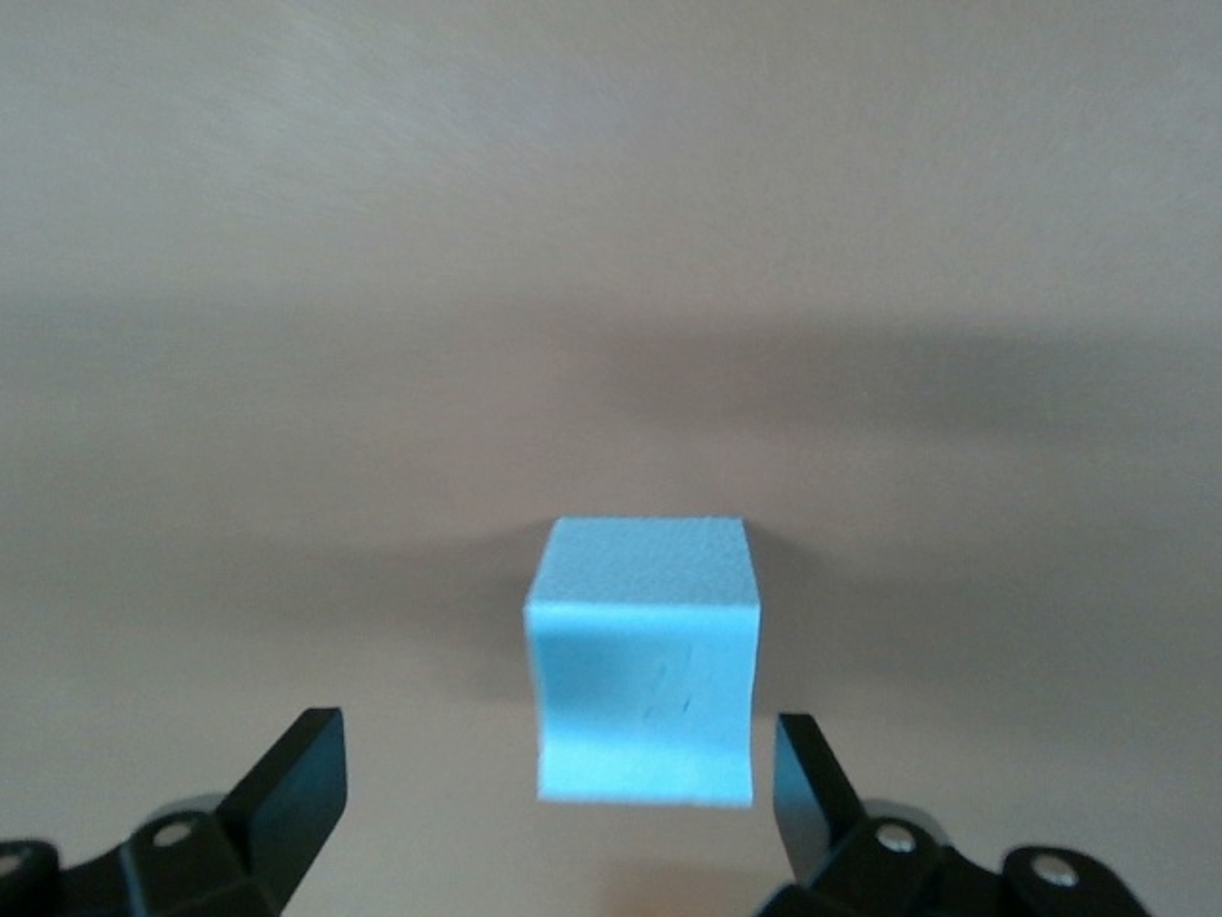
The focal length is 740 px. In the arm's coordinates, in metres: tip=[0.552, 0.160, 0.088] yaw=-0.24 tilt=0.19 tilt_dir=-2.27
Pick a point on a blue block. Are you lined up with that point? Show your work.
Blue block: at (642, 606)
Where the gripper would land: (581, 662)
Error right in the image ≈ 0.015 m
Error up in the image ≈ 0.016 m
Image right, in the arm's axes = (cos(yaw), sin(yaw)) = (cos(-0.24), sin(-0.24)) = (0.971, -0.238)
Image up, in the arm's axes = (-sin(yaw), cos(yaw)) = (0.238, 0.971)
Move = error right × image right + error up × image up = 0.015 × (0.971, -0.238) + 0.016 × (0.238, 0.971) = (0.018, 0.012) m
Target = tip + move = (0.552, 0.160) + (0.018, 0.012) = (0.570, 0.172) m
Distance to move = √(0.018² + 0.012²) = 0.022 m
Lined up (within 0.02 m)? 0.022 ≥ 0.02, so no
